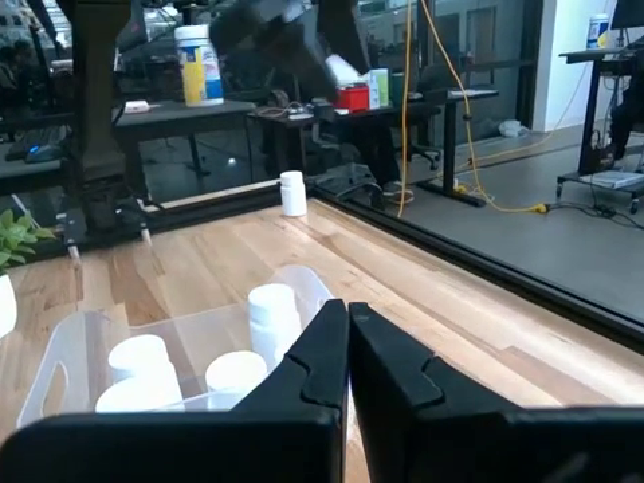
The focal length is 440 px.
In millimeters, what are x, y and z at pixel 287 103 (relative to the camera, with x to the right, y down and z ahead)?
(-238, -946, 2992)

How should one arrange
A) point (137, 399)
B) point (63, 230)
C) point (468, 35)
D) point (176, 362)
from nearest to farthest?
point (137, 399)
point (176, 362)
point (63, 230)
point (468, 35)

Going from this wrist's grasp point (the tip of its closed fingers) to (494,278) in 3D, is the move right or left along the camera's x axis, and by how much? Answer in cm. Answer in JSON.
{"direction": "right", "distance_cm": 18.2}

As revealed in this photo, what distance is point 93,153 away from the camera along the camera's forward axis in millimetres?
604

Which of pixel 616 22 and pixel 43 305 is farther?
pixel 616 22

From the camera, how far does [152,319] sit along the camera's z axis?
1.534 feet

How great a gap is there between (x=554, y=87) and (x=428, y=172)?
181.5cm

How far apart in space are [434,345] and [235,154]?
2.790 m

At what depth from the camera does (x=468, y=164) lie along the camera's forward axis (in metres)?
4.147

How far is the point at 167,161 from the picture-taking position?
2887mm

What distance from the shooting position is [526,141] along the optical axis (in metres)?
4.534

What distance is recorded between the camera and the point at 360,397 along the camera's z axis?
87 millimetres

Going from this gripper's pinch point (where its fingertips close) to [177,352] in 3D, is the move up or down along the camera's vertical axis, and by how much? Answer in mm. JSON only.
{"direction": "down", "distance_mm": 86}

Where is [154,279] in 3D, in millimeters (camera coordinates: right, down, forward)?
(-218, 50, 559)

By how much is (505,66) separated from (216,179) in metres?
3.106

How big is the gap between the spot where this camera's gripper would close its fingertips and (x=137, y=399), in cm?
19.1

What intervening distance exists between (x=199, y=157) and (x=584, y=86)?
3.916m

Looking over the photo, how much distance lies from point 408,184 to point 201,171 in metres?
1.698

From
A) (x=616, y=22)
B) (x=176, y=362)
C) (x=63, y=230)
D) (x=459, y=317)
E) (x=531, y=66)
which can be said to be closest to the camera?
(x=176, y=362)

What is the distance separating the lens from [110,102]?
0.574m

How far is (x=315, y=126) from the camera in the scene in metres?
2.691

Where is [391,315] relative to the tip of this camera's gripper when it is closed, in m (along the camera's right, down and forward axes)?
(0.061, 0.056, 0.330)

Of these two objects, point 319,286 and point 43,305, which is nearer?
point 319,286

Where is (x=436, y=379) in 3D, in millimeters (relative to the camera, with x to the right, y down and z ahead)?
(17, 21, 66)

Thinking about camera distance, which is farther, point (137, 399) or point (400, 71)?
point (400, 71)

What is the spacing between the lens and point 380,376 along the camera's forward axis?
7.3cm

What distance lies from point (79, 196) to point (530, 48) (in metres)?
4.753
